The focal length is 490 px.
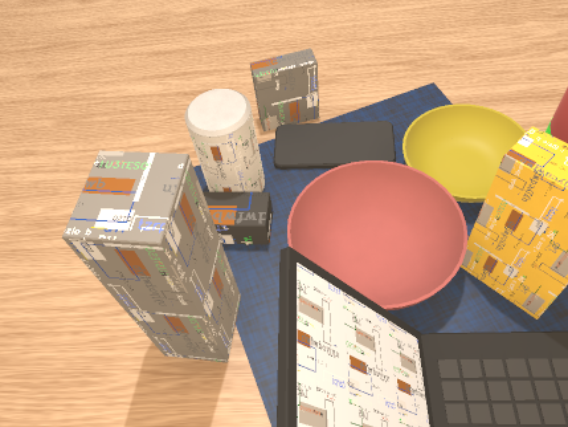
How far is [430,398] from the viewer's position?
1.362ft

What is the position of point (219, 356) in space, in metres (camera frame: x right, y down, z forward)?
(-0.060, 0.131, 0.445)

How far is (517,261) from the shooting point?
42.9 centimetres

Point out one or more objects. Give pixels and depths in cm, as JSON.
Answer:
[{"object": "bowl", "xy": [380, 231], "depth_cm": 52.5}, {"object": "box", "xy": [286, 89], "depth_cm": 58.7}, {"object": "can", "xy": [225, 141], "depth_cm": 47.5}]

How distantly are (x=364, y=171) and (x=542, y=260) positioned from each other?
0.624 ft

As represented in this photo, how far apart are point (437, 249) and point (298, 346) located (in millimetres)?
244

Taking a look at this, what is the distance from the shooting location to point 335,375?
315 mm

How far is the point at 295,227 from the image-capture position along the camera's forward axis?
1.615 ft

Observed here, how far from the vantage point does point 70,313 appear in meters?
0.506

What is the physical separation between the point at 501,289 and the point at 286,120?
0.318 meters

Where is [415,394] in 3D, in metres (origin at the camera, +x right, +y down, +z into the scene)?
(0.106, 0.146, 0.395)

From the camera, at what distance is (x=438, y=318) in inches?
18.41

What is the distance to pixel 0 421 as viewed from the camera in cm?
44.7

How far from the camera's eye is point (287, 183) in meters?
0.579

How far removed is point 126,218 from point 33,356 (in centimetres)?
27.9
